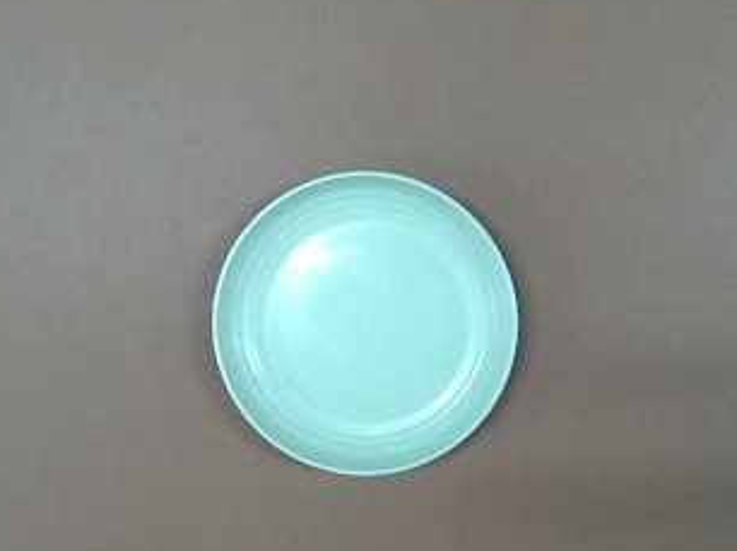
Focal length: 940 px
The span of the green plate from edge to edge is 19.9 centimetres.
